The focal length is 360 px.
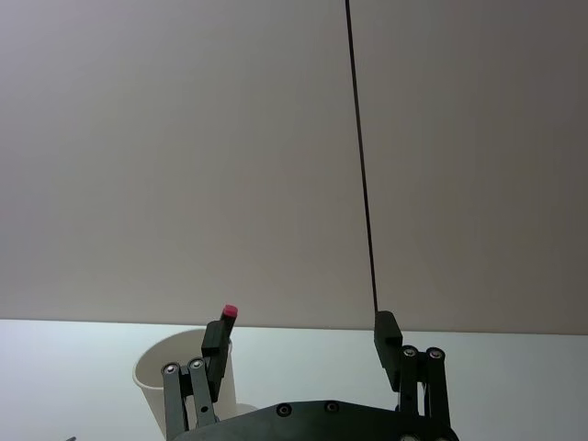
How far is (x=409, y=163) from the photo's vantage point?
48.9 cm

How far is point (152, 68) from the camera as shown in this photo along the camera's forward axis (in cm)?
52.9

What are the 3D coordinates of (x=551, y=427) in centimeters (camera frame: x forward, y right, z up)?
(39.8, 28.5, -23.1)

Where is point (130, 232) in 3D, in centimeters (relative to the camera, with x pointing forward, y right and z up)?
(62.4, -28.8, -2.2)

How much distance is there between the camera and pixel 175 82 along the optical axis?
0.530 meters

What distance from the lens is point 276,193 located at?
21.43 inches

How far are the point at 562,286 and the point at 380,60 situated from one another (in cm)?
40.0

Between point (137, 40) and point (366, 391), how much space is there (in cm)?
58.4

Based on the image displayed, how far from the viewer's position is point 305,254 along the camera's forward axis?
55.9 centimetres

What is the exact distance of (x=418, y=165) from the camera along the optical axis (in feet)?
1.596

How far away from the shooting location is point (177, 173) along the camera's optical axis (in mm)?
572

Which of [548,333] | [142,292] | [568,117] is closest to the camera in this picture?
[568,117]

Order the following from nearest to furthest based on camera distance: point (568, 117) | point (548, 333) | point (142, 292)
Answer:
point (568, 117)
point (548, 333)
point (142, 292)

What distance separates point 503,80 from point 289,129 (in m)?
0.277

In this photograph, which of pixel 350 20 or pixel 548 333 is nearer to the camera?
pixel 350 20

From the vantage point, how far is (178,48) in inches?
20.13

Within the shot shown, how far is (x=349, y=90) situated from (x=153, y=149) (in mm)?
315

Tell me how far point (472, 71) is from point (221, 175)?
370 mm

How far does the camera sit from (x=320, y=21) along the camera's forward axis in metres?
0.464

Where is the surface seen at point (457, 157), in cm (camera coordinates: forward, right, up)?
(47.3, 21.2, 8.3)

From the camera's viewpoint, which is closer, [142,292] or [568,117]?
[568,117]

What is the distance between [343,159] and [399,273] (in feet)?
0.612

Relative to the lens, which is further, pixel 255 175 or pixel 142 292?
pixel 142 292
